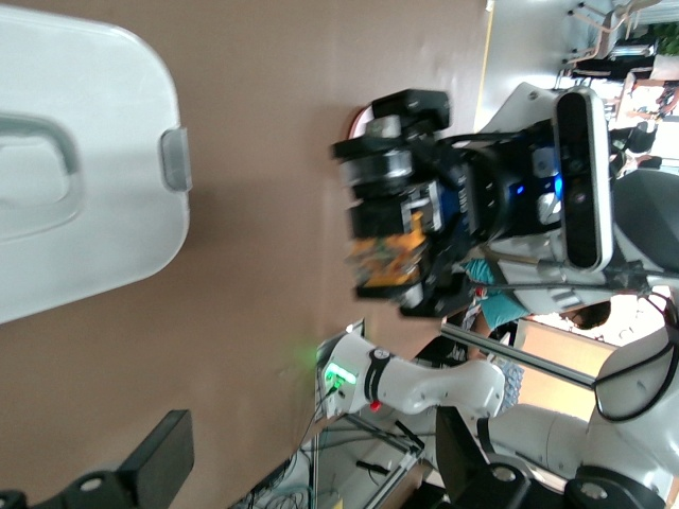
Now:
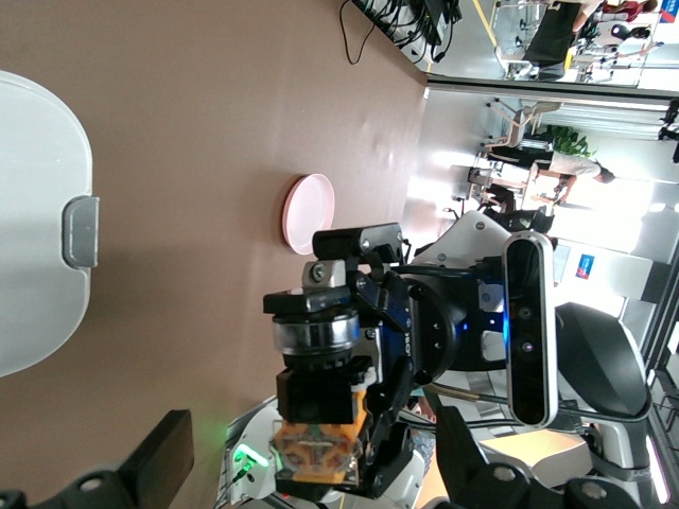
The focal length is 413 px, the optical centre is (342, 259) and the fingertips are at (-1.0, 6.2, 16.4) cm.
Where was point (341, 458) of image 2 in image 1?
[400, 264]
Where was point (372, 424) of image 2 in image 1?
[428, 250]
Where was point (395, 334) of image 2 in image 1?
[449, 193]
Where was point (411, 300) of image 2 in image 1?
[463, 166]
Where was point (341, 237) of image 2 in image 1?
[393, 100]
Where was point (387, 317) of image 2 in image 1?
[439, 172]
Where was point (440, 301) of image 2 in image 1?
[493, 166]
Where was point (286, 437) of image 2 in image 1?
[360, 253]
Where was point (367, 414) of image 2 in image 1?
[424, 240]
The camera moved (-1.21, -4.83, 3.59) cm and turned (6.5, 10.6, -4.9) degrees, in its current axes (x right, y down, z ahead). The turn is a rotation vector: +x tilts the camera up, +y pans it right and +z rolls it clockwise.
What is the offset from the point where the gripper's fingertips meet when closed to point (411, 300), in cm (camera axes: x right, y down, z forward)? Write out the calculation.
Same point in image 1: (463, 166)
Lens distortion: small
Corrected for the turn = (463, 166) rotated by (-6.5, -10.6, 4.9) degrees = (387, 224)
Disparity in y = 224 - 300 = -76 px
Pixels from centre = 224 - 259 = -35 px
Depth = (focal length * move down - pixels from centre * move ahead) / disparity = (413 * (-4.83) - (-35) * 3.59) / (-76) = (-1994.79 - (-125.65)) / (-76) = -1869.14 / (-76) = 24.6 cm
Right of the camera = (x - centre x) * depth / focal length = (411 - 342) * 24.6 / 413 = 4.1 cm
Down from the camera = (y - centre y) * depth / focal length = (300 - 259) * 24.6 / 413 = 2.4 cm
From the fingertips = (right, down, depth) - fingertips = (4.1, 2.4, 24.6) - (-1.0, 6.2, 16.4) = (5.1, -3.8, 8.2) cm
Between the fingers? no
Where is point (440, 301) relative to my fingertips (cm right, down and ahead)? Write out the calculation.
Same point in image 1: (493, 166)
Lens distortion: small
Corrected for the turn = (493, 166) rotated by (-6.5, -10.6, 4.9) degrees = (414, 227)
Disparity in y = 227 - 301 = -74 px
Pixels from centre = 227 - 259 = -32 px
Depth = (focal length * move down - pixels from centre * move ahead) / disparity = (413 * (-4.83) - (-32) * 3.59) / (-74) = (-1994.79 - (-114.88)) / (-74) = -1879.91 / (-74) = 25.4 cm
Right of the camera = (x - centre x) * depth / focal length = (440 - 342) * 25.4 / 413 = 6.0 cm
Down from the camera = (y - centre y) * depth / focal length = (301 - 259) * 25.4 / 413 = 2.6 cm
From the fingertips = (right, down, depth) - fingertips = (6.0, 2.6, 25.4) - (-1.0, 6.2, 16.4) = (7.0, -3.6, 9.0) cm
Between the fingers? no
